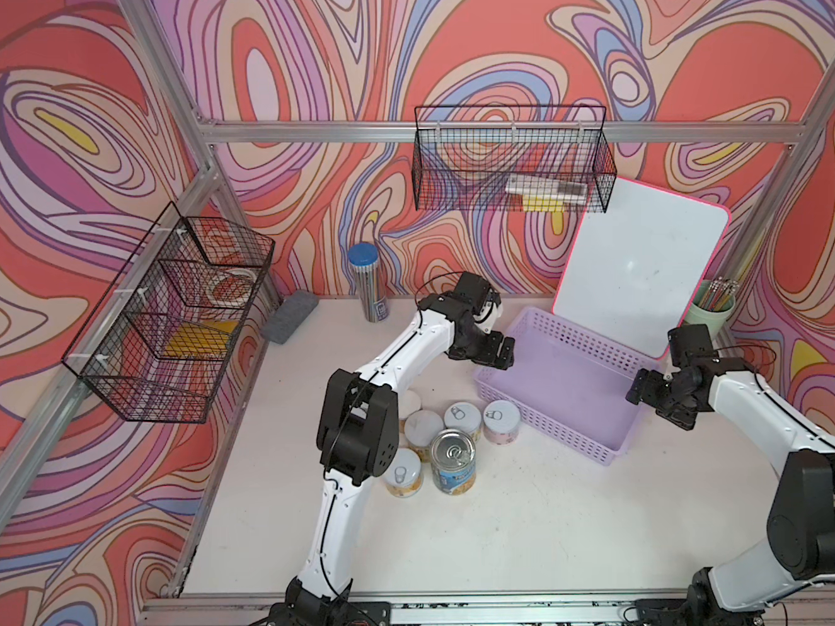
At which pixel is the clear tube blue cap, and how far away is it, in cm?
(364, 261), 103.0 cm
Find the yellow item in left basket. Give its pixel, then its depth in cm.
(199, 338), 72.6 cm
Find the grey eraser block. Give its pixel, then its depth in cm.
(287, 320), 115.0 cm
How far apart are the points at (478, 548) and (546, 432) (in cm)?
26.3
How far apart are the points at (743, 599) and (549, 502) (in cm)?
35.8
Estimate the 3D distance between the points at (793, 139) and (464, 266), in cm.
74.4
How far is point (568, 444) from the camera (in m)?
0.942
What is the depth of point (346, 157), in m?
0.969
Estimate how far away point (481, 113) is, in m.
0.910
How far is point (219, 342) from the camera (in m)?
0.732
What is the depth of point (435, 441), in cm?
84.7
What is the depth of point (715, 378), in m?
0.636
